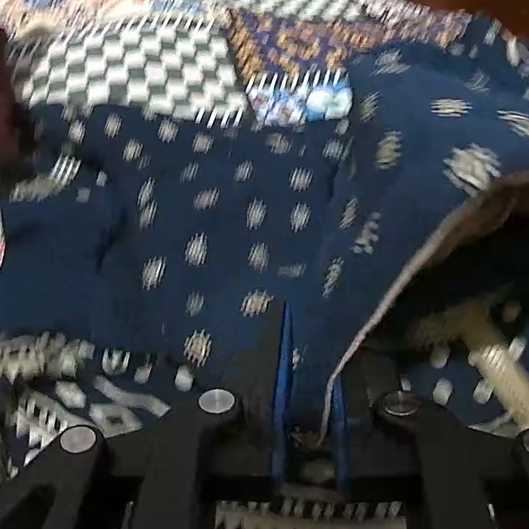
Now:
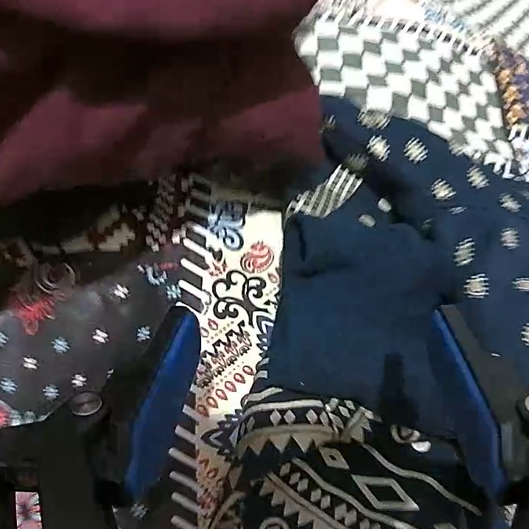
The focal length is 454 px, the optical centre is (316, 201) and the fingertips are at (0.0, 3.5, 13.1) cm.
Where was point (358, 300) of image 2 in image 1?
[51, 256]
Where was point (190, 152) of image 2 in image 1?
out of view
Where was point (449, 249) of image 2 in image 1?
[133, 195]
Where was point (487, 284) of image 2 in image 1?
[155, 212]
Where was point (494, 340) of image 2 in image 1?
[171, 258]
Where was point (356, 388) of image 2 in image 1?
[59, 323]
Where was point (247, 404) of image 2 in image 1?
out of view
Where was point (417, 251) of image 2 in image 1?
[102, 205]
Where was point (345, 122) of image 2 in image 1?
[51, 121]
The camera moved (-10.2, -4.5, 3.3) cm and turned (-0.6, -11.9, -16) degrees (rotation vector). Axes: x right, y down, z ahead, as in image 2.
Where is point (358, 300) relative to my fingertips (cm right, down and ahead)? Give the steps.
Same point in image 1: (51, 256)
Lens distortion: too large to triangulate
Estimated depth ≈ 17.7 cm
Right of the camera ≈ 1.7 cm
Down from the camera ≈ 4.0 cm
Offset = (right, down, depth) − fingertips = (1.7, 4.0, 17.7) − (0.0, 3.5, 13.1) = (1.7, 0.5, 4.6) cm
Would closing now pinch that exact spot? no
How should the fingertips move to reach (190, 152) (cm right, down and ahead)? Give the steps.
Same point in image 1: out of view, so can't triangulate
Estimated depth ≈ 15.6 cm
Right of the camera ≈ -4.5 cm
Down from the camera ≈ -1.7 cm
Offset = (right, down, depth) − fingertips = (-4.5, -1.7, 15.6) − (0.0, 3.5, 13.1) = (-4.5, -5.2, 2.5) cm
Would closing now pinch that exact spot? no
